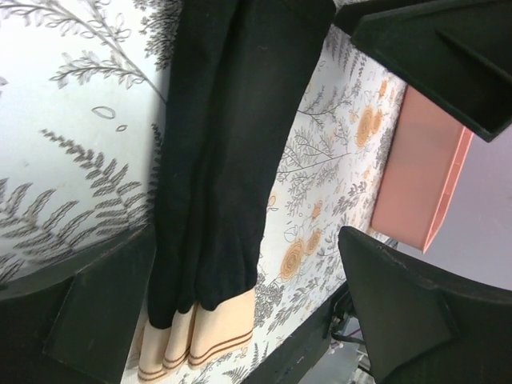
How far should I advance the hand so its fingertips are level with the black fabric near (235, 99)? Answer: 4 centimeters
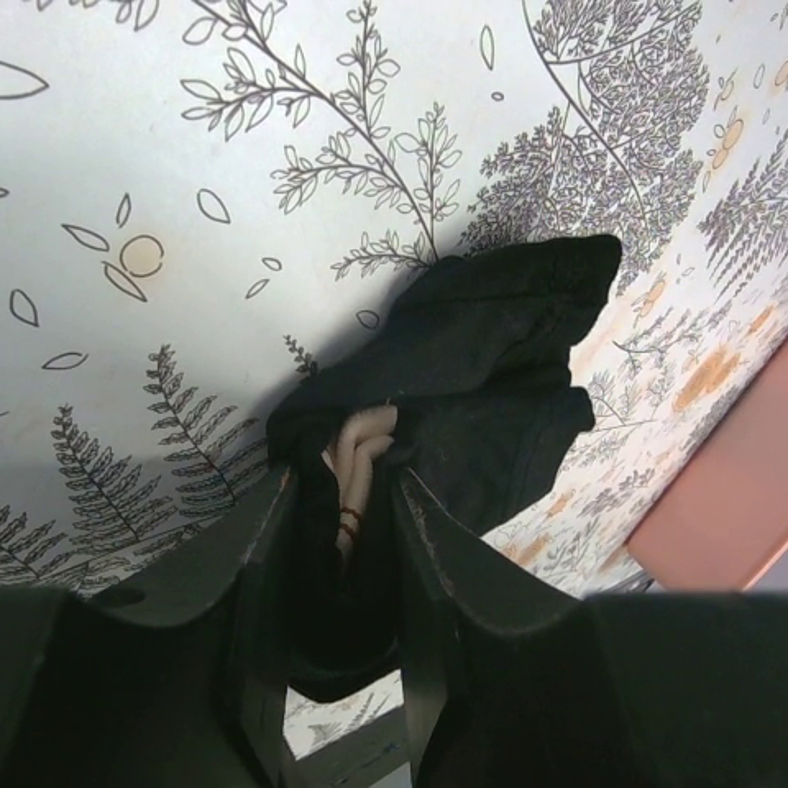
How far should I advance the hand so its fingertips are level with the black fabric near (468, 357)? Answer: 2 centimeters
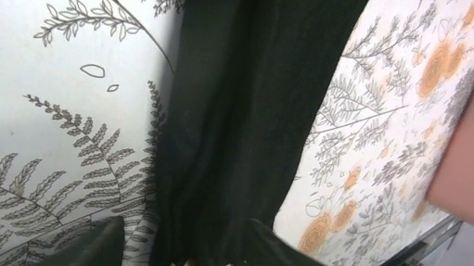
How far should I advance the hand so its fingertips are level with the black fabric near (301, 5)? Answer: 6 centimeters
